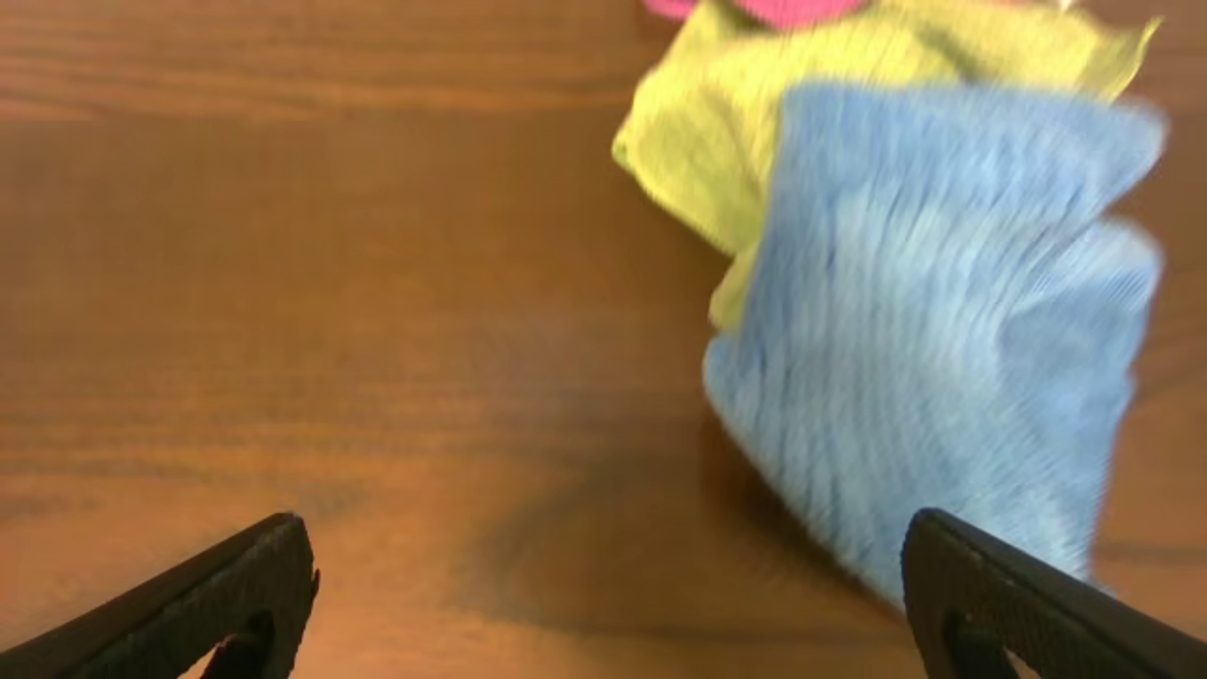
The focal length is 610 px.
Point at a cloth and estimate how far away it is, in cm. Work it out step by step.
Location: (919, 380)
Edge pixels: (869, 586), (985, 86)
Size in the image = √((985 − 869)² + (586 − 86)²) = 513 px
Real size ≈ 16.5 cm
Depth = focal length × real size ÷ size in the image = 610 × 16.5 ÷ 513 = 19.6 cm
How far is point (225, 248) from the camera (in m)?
0.253
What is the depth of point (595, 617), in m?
0.197
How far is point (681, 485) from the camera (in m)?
0.218
